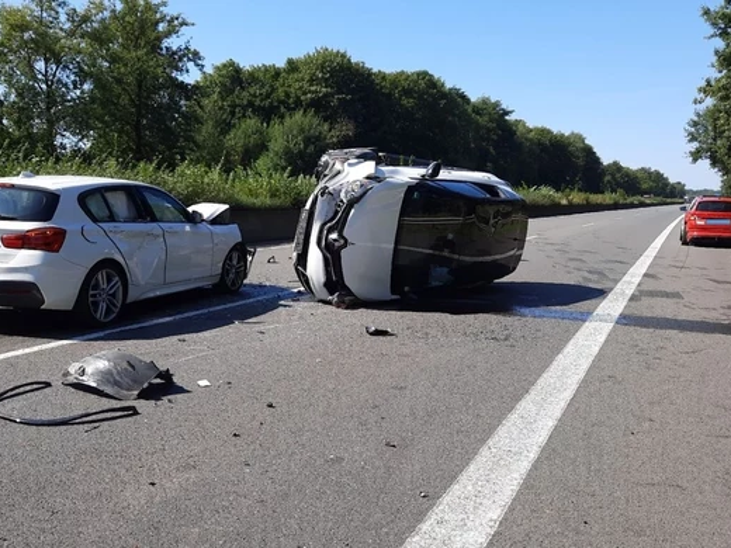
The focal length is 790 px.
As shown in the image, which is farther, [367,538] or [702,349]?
[702,349]

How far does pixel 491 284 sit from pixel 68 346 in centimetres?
751

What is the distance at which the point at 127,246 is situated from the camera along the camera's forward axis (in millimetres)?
8318

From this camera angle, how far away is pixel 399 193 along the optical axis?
948cm

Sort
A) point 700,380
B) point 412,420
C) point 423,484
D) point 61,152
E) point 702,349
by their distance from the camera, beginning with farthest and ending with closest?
point 61,152 → point 702,349 → point 700,380 → point 412,420 → point 423,484

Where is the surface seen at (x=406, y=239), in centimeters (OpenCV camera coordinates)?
(50, -42, 959)

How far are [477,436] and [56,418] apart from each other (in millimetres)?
2653

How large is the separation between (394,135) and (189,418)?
250 feet

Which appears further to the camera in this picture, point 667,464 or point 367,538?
point 667,464

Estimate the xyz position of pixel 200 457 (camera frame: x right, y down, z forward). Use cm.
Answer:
(-92, 102, 437)

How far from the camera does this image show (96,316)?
7818 mm

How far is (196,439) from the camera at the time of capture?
4.67 meters

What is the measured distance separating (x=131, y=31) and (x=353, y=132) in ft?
96.8

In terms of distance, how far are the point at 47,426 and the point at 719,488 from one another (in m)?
3.88

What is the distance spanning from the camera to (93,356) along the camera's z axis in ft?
19.6

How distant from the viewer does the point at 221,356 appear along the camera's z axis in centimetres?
688

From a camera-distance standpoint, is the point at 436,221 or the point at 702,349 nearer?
the point at 702,349

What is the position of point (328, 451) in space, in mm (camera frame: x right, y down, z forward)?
(-216, 1027, 4547)

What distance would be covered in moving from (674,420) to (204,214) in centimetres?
699

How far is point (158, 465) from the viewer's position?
4.21 metres

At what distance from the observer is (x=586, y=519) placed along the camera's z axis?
3752 millimetres

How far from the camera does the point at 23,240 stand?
728 centimetres

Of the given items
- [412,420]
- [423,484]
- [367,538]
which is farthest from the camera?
[412,420]
